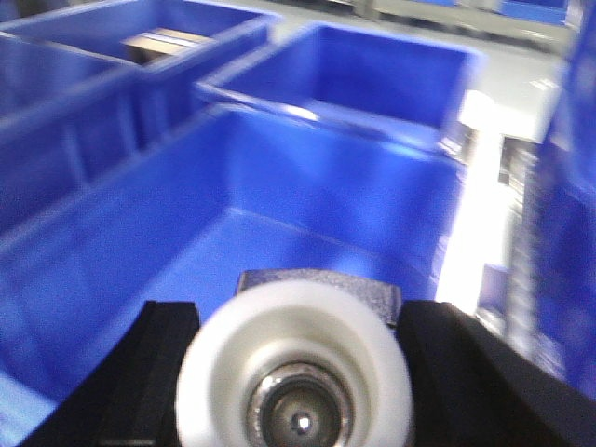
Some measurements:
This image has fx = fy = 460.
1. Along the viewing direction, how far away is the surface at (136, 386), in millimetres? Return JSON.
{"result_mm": 83}
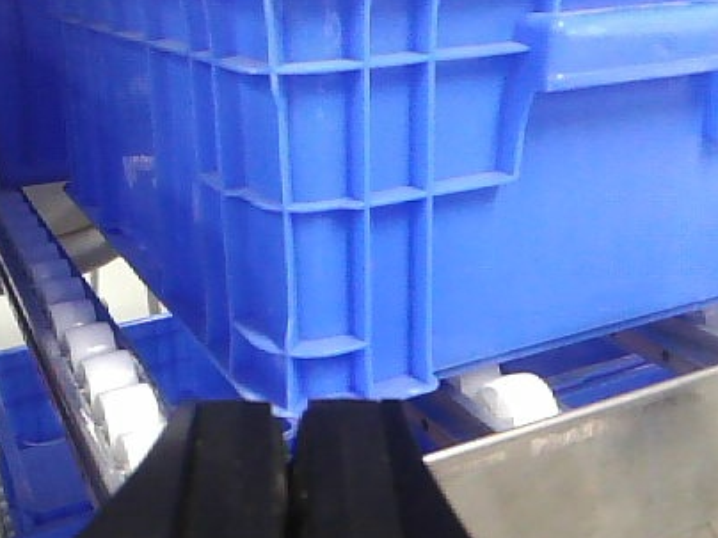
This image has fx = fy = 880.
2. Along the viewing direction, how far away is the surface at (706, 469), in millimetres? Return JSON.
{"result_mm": 357}
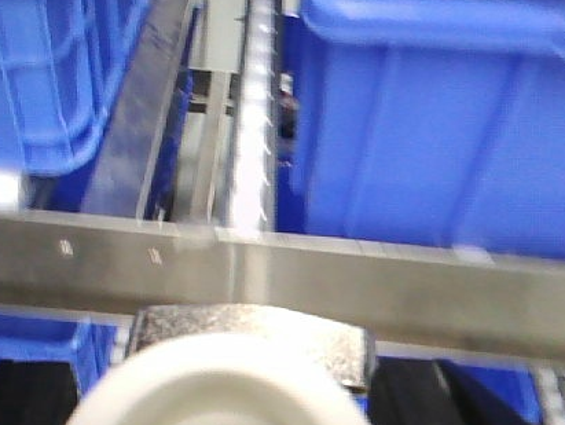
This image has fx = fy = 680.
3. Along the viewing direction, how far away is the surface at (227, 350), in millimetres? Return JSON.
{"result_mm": 100}
